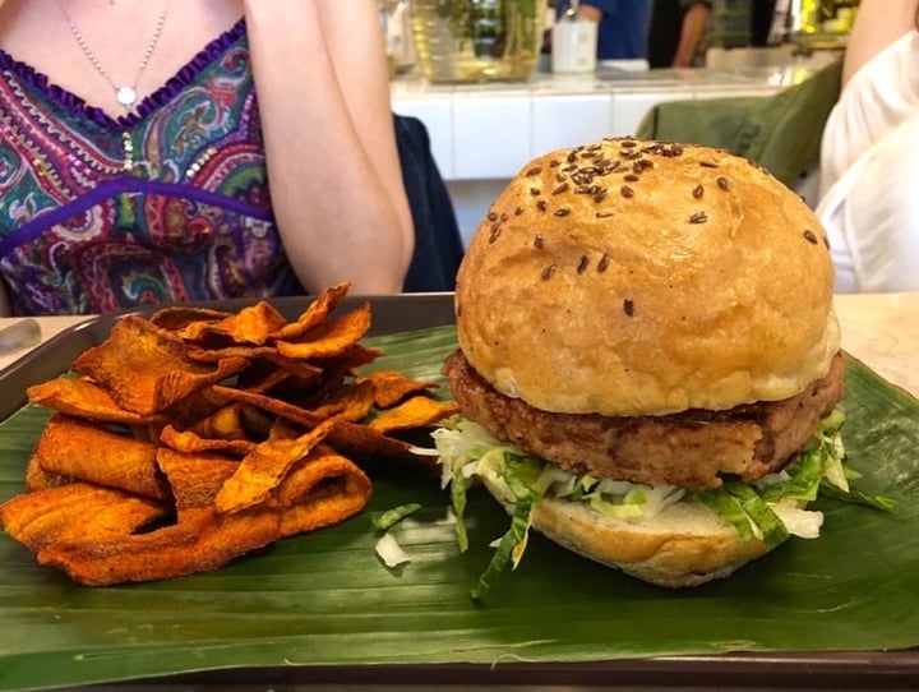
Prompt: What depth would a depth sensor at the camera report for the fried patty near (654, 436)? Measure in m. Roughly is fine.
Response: Around 0.38 m.

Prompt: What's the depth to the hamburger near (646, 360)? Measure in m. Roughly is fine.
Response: Around 0.37 m.

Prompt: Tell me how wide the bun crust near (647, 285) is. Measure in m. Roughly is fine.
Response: Around 0.10 m.

